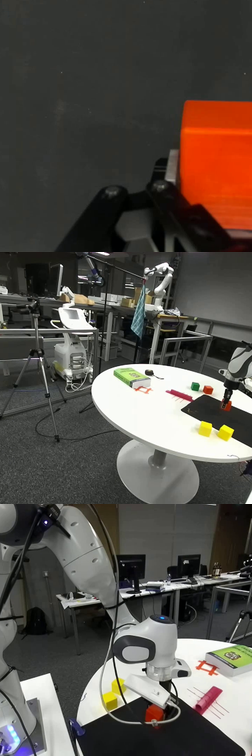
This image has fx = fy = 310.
Is the black mat @ (49, 105) out past 60 centimetres from the camera? Return a boolean.
Answer:
False
Who is nearer to the camera, the surface at (107, 33) or the surface at (40, 158)?
Answer:
The surface at (107, 33)
Estimate the distance between the camera and the surface at (43, 20).
Answer:
23.7 centimetres
How much farther than the surface at (148, 198) is the surface at (89, 76) from the camera?
Answer:
12.0 centimetres
Estimate the distance between the camera and the surface at (21, 205).
Answer:
29.0 centimetres
